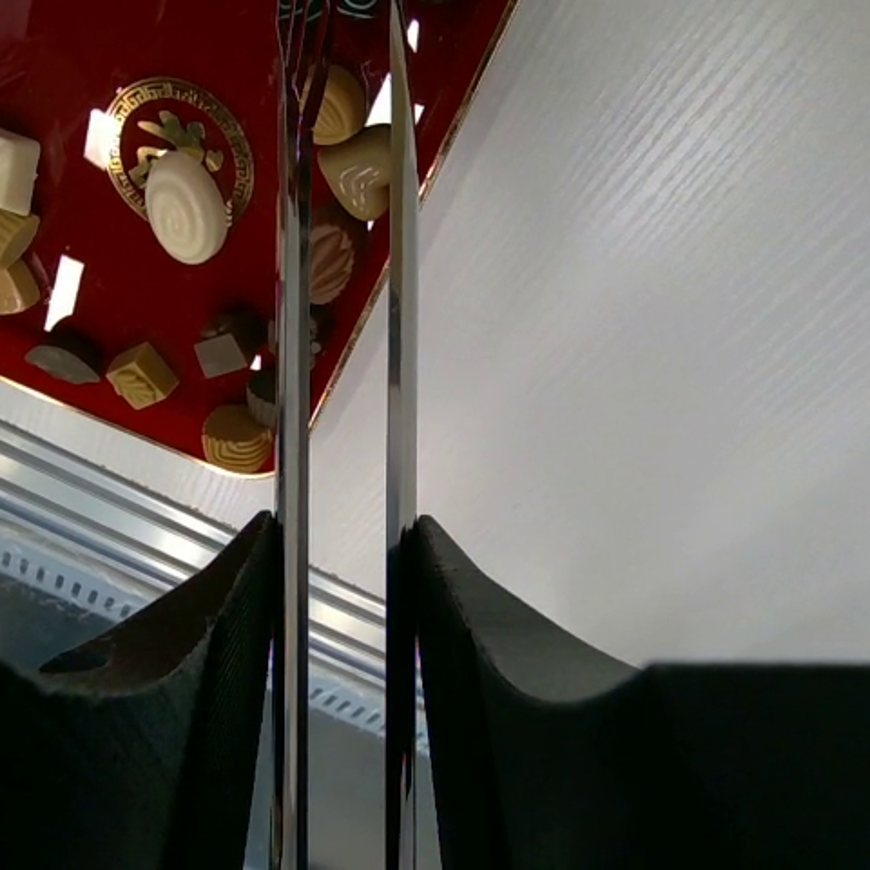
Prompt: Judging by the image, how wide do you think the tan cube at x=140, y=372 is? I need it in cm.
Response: Probably around 2.3 centimetres.

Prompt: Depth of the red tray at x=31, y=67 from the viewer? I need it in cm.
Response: Estimated at 23.1 centimetres.

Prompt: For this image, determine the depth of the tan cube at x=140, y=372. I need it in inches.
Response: About 11.5 inches from the camera.

